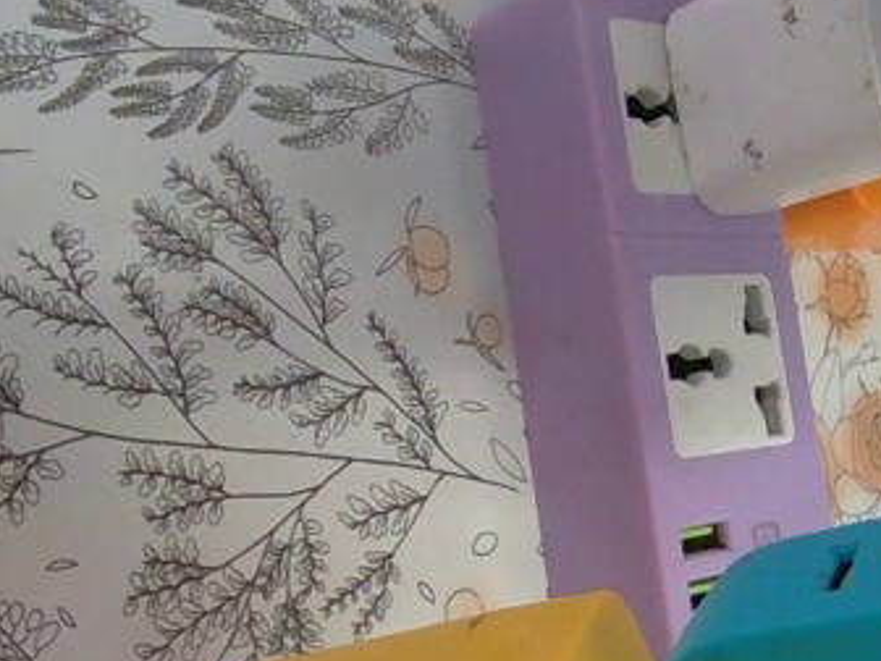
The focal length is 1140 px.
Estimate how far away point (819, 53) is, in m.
0.189
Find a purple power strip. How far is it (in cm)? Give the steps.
Pixel: (593, 234)
Endpoints: (511, 323), (788, 277)
Apparent size = sqrt((788 - 511)^2 + (323 - 277)^2) = 281 px
True size ≈ 5.6 cm
Depth = focal length * true size / apparent size = 1140 * 5.6 / 281 = 22.7 cm
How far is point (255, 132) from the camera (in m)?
0.205
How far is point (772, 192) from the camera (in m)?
0.209
